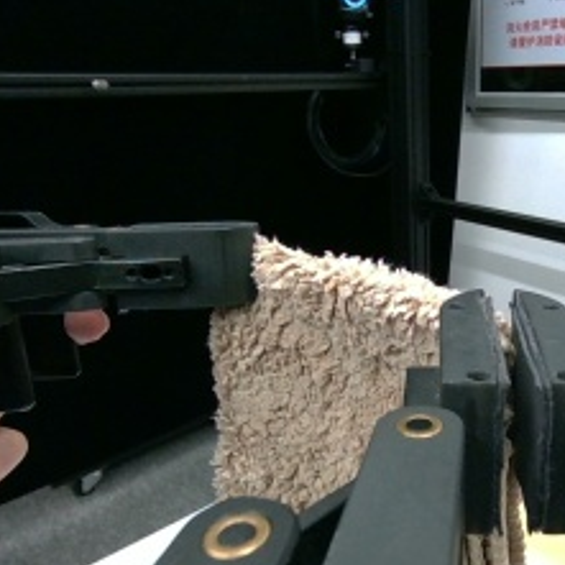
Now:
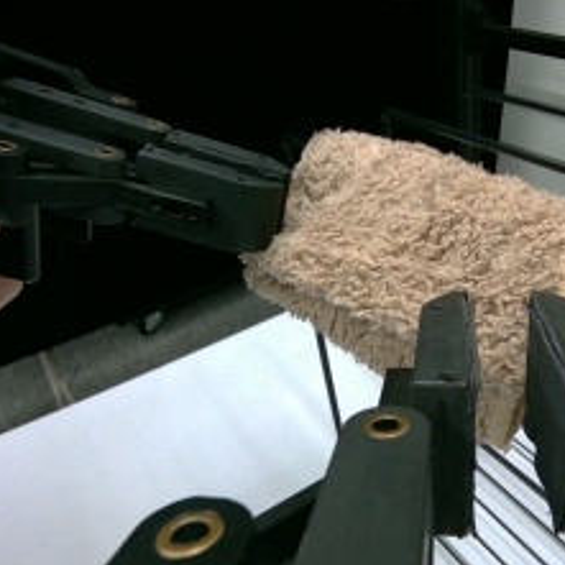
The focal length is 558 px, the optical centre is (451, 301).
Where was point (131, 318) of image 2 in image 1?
[68, 478]
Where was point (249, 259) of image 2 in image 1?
moved
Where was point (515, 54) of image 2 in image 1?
[459, 224]
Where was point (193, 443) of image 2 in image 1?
out of view
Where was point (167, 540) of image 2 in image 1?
on the gripper
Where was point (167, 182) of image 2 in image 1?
moved
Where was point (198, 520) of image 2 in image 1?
on the gripper
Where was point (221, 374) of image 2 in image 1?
hidden
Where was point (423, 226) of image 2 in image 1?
moved
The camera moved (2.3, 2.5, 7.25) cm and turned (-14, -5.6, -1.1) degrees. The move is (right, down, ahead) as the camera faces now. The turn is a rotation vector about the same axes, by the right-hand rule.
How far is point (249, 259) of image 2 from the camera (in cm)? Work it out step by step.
Match in image 1: it moved, so can't triangulate
Estimated depth ≈ 18.2 cm
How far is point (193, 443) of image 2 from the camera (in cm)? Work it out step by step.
Match in image 1: out of view, so can't triangulate
Estimated depth ≈ 43.7 cm
